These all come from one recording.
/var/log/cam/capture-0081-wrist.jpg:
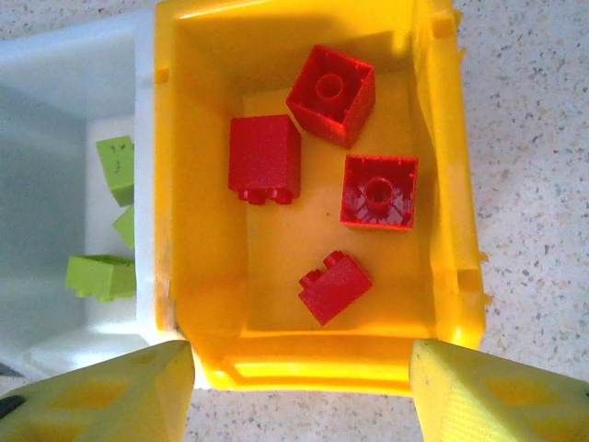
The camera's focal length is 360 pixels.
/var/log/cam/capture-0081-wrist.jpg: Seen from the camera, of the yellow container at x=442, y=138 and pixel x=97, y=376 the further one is the yellow container at x=442, y=138.
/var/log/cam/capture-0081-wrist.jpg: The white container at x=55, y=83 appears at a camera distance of 201 millimetres.
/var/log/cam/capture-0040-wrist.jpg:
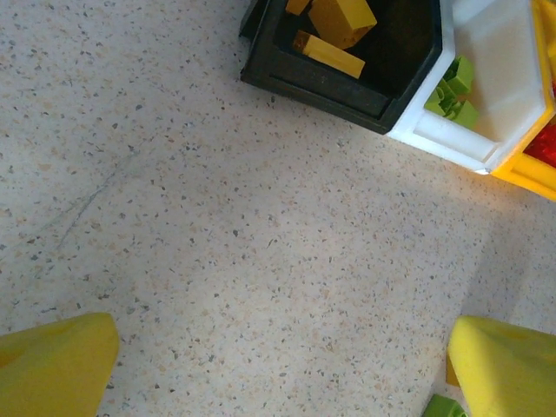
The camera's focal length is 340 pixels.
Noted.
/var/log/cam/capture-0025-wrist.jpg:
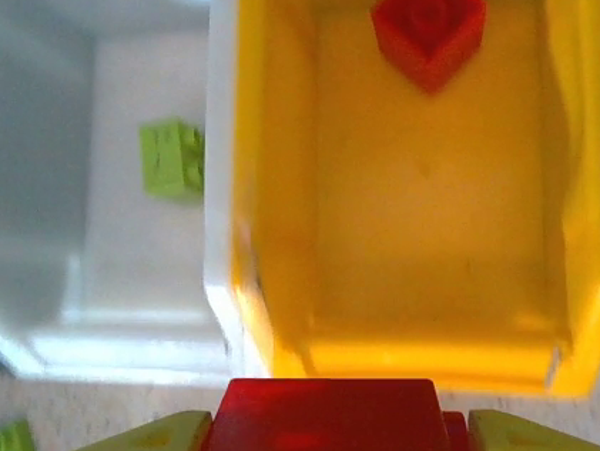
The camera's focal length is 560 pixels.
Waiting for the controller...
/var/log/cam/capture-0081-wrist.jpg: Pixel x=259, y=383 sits 171 millimetres from the camera.
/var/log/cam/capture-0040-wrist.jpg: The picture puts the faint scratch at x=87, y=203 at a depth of 181 millimetres.
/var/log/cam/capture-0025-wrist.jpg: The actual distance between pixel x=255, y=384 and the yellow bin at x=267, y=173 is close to 109 millimetres.
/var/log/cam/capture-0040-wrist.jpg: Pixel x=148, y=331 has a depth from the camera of 181 millimetres.
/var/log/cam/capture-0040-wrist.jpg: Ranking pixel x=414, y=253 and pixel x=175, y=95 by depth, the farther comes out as pixel x=414, y=253.
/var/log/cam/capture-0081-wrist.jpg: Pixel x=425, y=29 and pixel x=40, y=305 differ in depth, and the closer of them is pixel x=425, y=29.
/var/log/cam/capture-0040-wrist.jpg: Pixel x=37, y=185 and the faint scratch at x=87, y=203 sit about 25 millimetres from each other.
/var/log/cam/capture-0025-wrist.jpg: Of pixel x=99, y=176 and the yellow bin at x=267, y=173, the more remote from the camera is pixel x=99, y=176.
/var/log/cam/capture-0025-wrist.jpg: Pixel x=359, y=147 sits 253 millimetres from the camera.
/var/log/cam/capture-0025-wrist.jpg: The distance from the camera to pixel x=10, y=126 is 237 millimetres.
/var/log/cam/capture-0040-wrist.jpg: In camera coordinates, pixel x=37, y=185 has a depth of 173 millimetres.
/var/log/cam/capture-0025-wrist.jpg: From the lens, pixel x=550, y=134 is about 215 millimetres away.
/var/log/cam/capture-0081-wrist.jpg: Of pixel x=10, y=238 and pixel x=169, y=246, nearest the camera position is pixel x=169, y=246.
